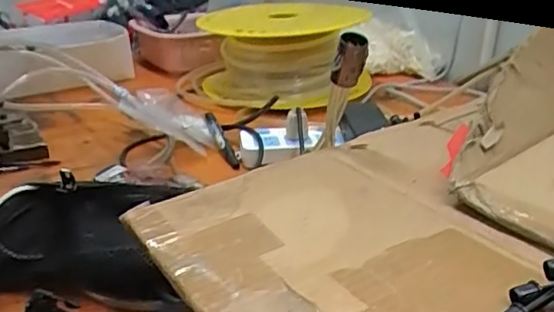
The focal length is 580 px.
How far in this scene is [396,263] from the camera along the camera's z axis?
0.967 feet

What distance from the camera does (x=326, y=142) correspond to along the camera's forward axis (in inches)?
18.39

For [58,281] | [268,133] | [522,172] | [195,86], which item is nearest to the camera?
[522,172]

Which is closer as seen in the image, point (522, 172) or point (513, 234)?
point (513, 234)

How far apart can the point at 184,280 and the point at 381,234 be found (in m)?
0.110

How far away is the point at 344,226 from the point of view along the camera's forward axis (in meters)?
0.335

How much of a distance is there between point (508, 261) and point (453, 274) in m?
0.032

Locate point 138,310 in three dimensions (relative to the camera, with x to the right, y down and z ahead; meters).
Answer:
(-0.114, 0.127, 0.474)

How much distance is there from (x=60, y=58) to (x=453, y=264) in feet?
2.605

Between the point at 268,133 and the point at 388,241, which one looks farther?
the point at 268,133

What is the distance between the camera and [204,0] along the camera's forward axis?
123.5cm

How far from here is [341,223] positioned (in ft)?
1.111

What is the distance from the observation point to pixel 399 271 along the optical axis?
0.944ft

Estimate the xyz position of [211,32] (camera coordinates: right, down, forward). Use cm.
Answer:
(-12.0, -22.7, 105.7)

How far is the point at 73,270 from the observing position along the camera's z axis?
1.597ft

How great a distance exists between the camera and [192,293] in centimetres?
28.5

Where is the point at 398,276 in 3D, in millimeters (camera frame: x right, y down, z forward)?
(60, 59, 285)

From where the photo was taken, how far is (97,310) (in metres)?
0.482

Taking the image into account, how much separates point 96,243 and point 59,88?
0.554 m

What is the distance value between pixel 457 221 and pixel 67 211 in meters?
0.328

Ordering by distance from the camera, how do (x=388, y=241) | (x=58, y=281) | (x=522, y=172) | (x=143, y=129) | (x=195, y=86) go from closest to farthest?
(x=388, y=241) < (x=522, y=172) < (x=58, y=281) < (x=143, y=129) < (x=195, y=86)

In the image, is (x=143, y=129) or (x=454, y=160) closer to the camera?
(x=454, y=160)

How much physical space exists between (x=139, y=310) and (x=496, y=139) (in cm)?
30.7
